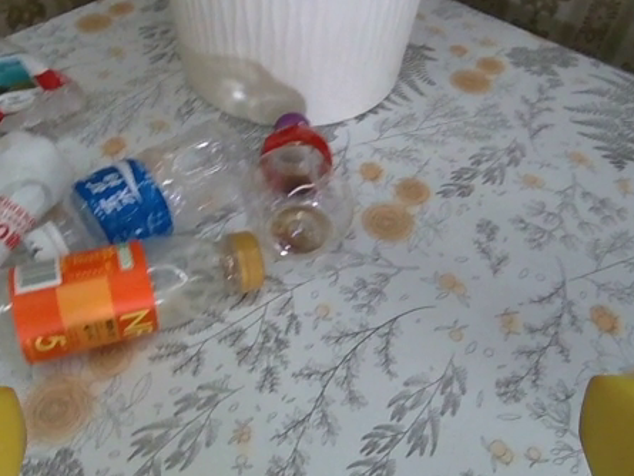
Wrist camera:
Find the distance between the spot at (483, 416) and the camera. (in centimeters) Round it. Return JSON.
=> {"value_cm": 34}
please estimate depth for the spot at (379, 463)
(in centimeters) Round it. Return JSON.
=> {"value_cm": 32}
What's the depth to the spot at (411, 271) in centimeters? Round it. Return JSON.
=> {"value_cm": 41}
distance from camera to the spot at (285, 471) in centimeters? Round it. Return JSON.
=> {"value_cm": 31}
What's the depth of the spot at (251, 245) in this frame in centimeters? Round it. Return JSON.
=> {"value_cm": 36}
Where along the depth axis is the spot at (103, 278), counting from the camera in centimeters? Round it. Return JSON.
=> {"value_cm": 31}
